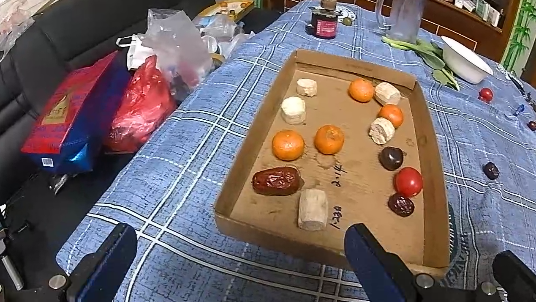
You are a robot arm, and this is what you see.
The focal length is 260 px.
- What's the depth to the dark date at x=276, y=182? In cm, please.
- 23.0 centimetres
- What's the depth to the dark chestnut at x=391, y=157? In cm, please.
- 24.6 centimetres
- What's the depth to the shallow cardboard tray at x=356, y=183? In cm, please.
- 24.6 centimetres
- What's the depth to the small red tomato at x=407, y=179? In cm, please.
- 22.0 centimetres
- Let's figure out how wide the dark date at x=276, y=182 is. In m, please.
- 0.025 metres
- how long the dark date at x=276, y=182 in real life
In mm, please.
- 47 millimetres
